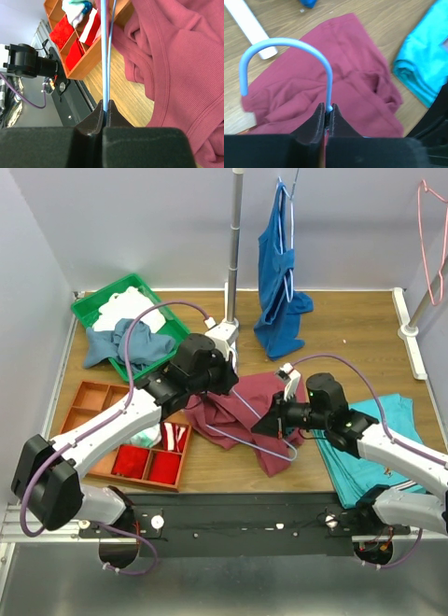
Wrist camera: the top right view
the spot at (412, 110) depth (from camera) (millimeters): 388
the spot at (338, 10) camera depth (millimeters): 369
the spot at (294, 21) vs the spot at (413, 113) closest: spot at (294, 21)
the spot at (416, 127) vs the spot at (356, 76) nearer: spot at (416, 127)
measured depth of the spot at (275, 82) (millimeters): 304
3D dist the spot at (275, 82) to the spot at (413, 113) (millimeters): 329
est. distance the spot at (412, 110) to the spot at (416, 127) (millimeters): 218
